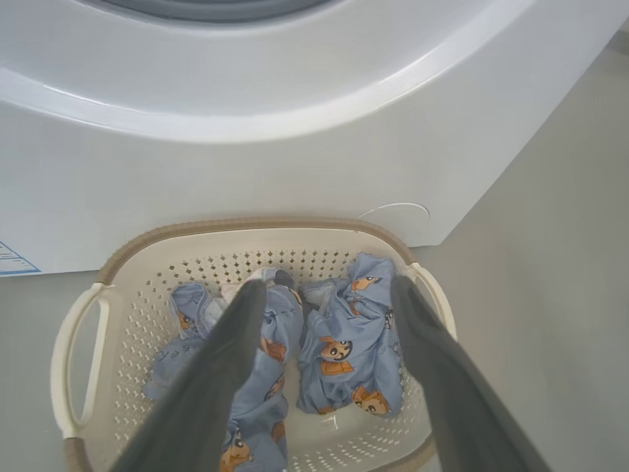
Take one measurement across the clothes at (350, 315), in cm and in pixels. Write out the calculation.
Real size: about 14.6 cm
Edge pixels: (350, 263), (350, 404)
Apparent size = 404 - 263 = 141 px
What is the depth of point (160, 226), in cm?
31.7
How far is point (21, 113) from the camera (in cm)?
18.9
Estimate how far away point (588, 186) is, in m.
0.642
